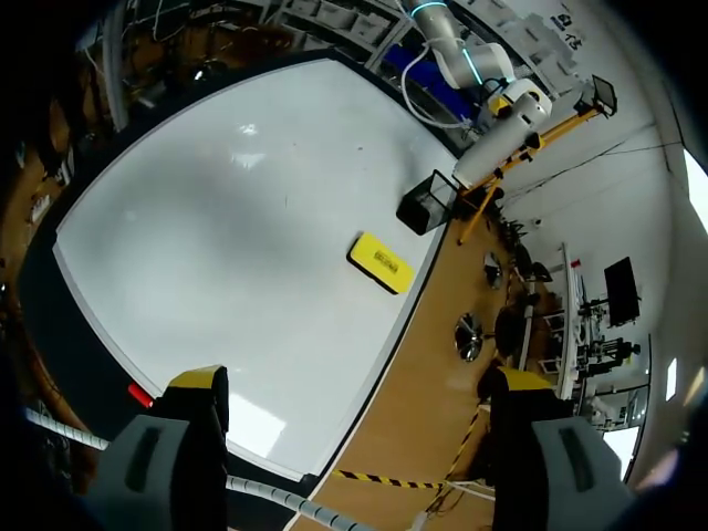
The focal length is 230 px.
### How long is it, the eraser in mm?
around 114 mm

